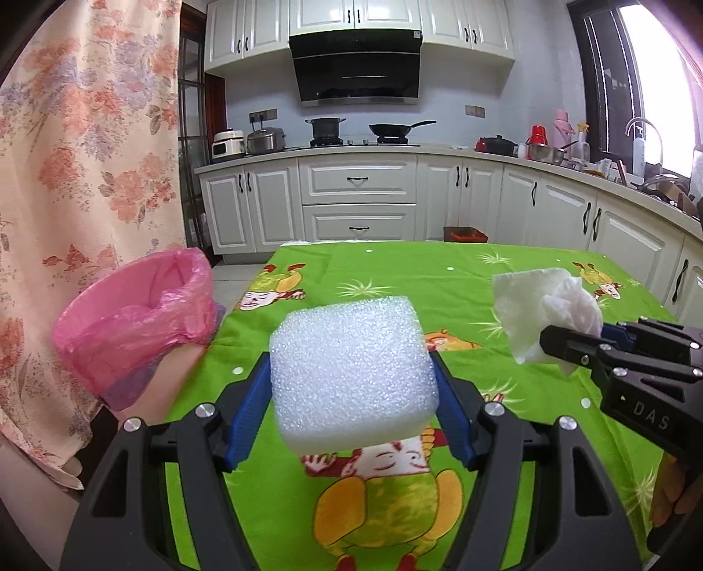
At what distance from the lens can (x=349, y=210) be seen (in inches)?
66.83

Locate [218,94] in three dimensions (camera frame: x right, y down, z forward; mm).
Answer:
(-1152, -1710, 1706)

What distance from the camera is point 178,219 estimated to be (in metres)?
0.570

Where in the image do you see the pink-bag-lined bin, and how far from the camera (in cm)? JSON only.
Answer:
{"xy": [132, 325], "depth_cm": 17.5}

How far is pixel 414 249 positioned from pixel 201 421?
1.535 ft

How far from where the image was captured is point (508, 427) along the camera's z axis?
6.4 centimetres

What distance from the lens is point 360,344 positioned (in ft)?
0.373

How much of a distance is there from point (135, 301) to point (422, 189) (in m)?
1.615

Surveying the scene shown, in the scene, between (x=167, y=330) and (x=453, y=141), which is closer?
(x=167, y=330)

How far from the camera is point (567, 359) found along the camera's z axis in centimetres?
11.6

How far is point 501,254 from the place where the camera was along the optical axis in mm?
460

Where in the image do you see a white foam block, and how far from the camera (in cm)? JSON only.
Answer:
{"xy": [352, 375], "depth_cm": 10.3}

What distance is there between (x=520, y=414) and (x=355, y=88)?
216.7cm

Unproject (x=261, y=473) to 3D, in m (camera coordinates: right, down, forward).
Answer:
(-0.065, 0.135, 0.158)

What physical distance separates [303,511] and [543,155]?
1.547 metres

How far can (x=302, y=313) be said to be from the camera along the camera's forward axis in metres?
0.126

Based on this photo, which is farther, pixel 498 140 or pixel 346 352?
pixel 498 140

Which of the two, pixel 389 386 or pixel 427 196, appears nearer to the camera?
pixel 389 386

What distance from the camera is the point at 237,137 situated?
167.5cm
